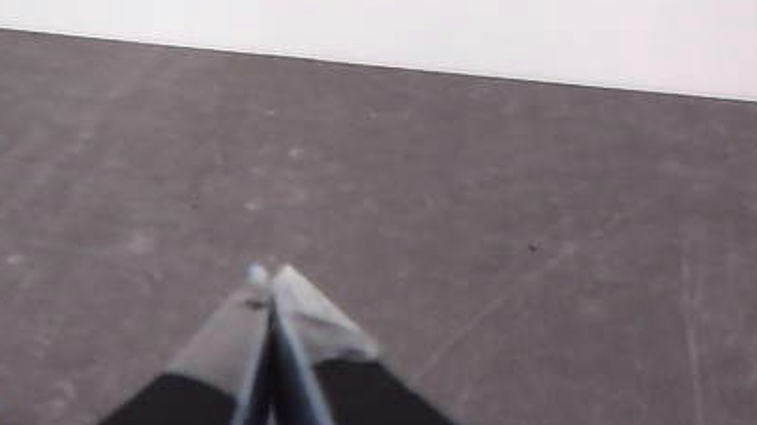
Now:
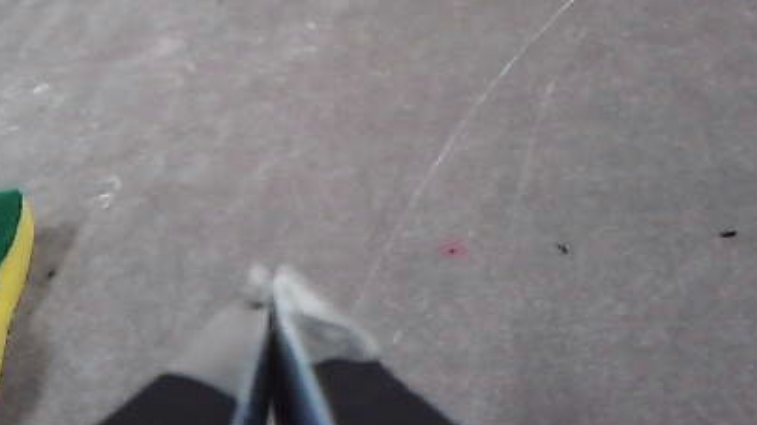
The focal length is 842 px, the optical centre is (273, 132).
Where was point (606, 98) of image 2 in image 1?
[507, 421]
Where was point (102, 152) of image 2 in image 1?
[61, 352]
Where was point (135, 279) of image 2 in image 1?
out of view
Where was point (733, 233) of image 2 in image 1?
out of view
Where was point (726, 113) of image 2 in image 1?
out of view
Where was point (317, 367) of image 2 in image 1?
on the gripper
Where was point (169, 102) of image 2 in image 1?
[131, 310]
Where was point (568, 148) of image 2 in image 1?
out of view
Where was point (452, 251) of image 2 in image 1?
out of view
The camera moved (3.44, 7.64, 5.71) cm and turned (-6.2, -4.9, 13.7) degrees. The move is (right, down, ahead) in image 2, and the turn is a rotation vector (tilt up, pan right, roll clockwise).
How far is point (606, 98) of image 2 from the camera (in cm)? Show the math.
Match in image 1: (507, 421)
Lens distortion: small
Without the rotation = (507, 421) rotated by (6.2, 4.9, -13.7) degrees = (631, 259)
Parallax in y = 259 − 98 = 161 px
Pixels from centre = 259 − 132 = 127 px
Depth = (focal length × move down − pixels from centre × move ahead) ÷ parallax = (842 × 7.64 − 127 × 5.71) ÷ 161 = (6432.88 − 725.17) ÷ 161 = 5707.71 ÷ 161 = 35.5 cm
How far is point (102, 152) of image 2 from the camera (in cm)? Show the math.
Match in image 1: (61, 352)
Lens distortion: small
Without the rotation = (61, 352) rotated by (6.2, 4.9, -13.7) degrees = (185, 289)
Parallax in y = 289 − 152 = 137 px
Pixels from centre = 289 − 132 = 157 px
Depth = (focal length × move down − pixels from centre × move ahead) ÷ parallax = (842 × 7.64 − 157 × 5.71) ÷ 137 = (6432.88 − 896.47) ÷ 137 = 5536.41 ÷ 137 = 40.4 cm
